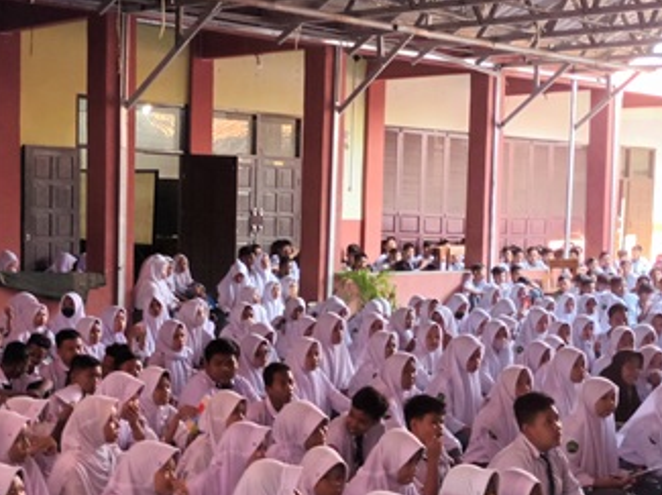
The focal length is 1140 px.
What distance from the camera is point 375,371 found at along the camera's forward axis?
9750mm

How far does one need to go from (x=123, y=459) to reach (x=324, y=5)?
32.1 ft

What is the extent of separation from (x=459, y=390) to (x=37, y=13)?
7540 mm

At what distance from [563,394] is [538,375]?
0.27 metres

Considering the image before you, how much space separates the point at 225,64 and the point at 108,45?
15.0 feet

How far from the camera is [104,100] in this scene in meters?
13.3

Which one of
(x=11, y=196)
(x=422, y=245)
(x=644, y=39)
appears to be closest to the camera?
(x=11, y=196)

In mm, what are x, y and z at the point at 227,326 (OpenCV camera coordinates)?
(-1044, 803, 11486)

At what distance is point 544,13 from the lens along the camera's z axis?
14.0 m

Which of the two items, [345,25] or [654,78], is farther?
[654,78]

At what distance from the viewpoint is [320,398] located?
917cm

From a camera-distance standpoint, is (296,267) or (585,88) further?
(585,88)

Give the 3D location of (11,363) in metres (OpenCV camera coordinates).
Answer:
(-2.25, 0.82, 8.05)

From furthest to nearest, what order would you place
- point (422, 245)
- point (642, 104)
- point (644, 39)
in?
point (642, 104) > point (422, 245) > point (644, 39)

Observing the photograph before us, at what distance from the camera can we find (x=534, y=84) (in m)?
19.0

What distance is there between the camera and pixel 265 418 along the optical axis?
313 inches

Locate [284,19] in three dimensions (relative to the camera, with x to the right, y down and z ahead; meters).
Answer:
(-0.61, -2.97, 14.98)

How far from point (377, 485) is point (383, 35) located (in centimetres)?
1131

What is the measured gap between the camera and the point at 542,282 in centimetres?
1946

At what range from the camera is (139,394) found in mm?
7202

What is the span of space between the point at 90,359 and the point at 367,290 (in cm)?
845

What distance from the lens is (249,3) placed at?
12597 mm
